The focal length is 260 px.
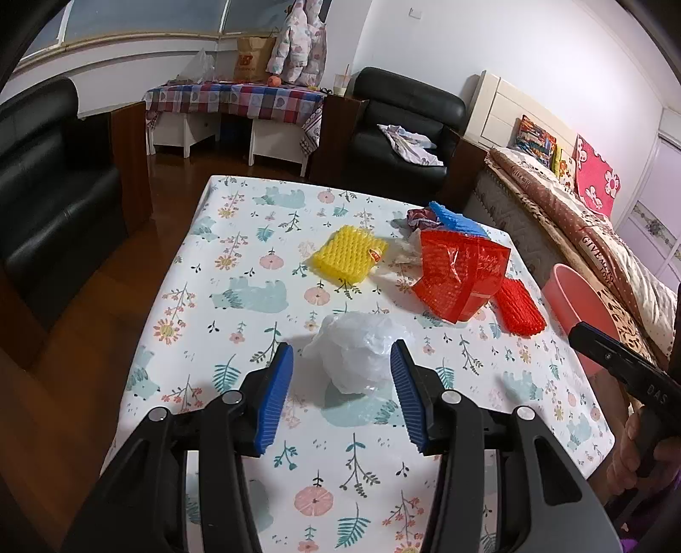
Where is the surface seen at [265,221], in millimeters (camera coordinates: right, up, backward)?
(-88, 69, -290)

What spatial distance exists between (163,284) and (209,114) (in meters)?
1.91

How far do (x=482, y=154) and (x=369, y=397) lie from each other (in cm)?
143.6

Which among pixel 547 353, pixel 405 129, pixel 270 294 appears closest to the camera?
pixel 270 294

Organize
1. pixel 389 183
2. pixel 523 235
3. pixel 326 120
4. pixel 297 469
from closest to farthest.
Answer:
pixel 297 469 → pixel 523 235 → pixel 326 120 → pixel 389 183

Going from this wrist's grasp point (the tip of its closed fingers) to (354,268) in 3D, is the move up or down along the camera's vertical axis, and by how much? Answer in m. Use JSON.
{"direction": "up", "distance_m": 0.047}

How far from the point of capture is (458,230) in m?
0.26

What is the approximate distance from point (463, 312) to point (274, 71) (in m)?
1.71

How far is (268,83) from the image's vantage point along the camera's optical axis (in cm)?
116.8

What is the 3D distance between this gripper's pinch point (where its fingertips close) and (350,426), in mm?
69

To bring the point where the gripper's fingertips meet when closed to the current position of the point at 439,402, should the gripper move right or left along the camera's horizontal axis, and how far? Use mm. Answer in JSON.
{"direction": "right", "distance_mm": 32}

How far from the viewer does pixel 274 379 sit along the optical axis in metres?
0.09

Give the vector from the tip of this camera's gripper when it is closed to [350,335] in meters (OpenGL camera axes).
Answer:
(0.006, 0.002, -0.023)

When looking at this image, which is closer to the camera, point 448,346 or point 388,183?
point 448,346

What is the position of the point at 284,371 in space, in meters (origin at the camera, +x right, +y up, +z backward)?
(-0.024, -0.038, -0.104)

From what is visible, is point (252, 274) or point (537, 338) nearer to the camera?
point (252, 274)

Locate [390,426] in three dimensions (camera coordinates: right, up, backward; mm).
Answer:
(34, -102, -162)

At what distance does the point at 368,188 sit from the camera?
1394mm

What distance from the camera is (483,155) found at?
114.5 cm

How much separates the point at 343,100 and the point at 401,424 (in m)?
1.38

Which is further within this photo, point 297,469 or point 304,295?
point 304,295

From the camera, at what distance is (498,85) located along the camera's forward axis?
4.055 ft

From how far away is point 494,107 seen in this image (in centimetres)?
135.1

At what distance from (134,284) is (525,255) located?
55.29 inches

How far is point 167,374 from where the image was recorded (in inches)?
5.60

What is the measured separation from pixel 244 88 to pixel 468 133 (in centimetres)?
153.0

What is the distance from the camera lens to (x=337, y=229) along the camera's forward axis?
0.31 m
